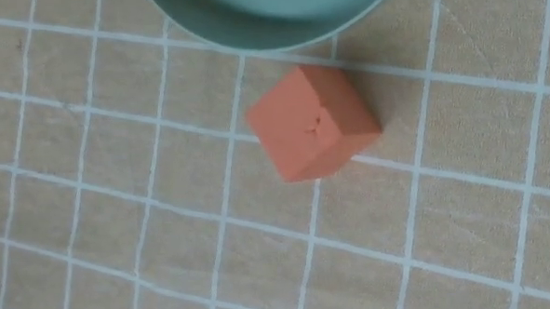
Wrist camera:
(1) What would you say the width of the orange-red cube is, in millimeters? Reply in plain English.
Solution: 48 mm wide.
